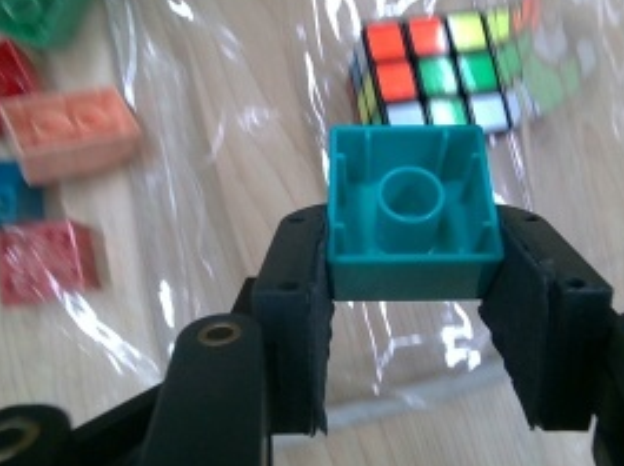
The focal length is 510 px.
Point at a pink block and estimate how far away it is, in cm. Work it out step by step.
Pixel: (74, 132)
Edge pixels: (64, 95), (83, 175)
Apparent size = √((83 − 64)² + (175 − 95)²) = 82 px
Real size ≈ 3.6 cm
Distance from the camera = focal length × real size / apparent size = 510 × 3.6 / 82 = 22.4 cm
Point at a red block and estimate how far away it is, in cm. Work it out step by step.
Pixel: (45, 264)
Edge pixels: (38, 221), (52, 300)
Apparent size = √((52 − 38)² + (300 − 221)²) = 80 px
Real size ≈ 3.4 cm
Distance from the camera = focal length × real size / apparent size = 510 × 3.4 / 80 = 21.7 cm
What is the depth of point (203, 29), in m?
0.260
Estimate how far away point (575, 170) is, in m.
0.282
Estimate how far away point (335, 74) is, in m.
0.267
